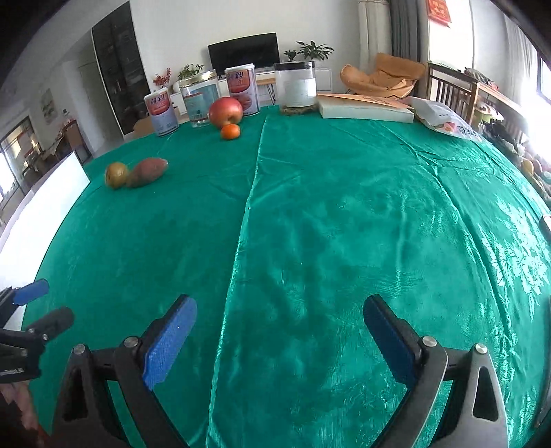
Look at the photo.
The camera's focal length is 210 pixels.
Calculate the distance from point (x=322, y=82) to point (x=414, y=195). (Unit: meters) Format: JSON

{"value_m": 2.613}

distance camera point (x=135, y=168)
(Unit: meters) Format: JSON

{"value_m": 0.252}

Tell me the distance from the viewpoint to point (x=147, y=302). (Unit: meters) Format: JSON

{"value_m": 0.148}

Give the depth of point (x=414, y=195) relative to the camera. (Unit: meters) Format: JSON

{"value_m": 0.195}

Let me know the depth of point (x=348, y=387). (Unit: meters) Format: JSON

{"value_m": 0.098}

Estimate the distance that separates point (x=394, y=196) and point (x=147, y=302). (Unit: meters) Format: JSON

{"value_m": 0.254}

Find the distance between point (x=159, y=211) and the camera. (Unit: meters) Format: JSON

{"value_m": 0.223}

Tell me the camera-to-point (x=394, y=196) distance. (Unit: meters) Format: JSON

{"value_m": 0.195}

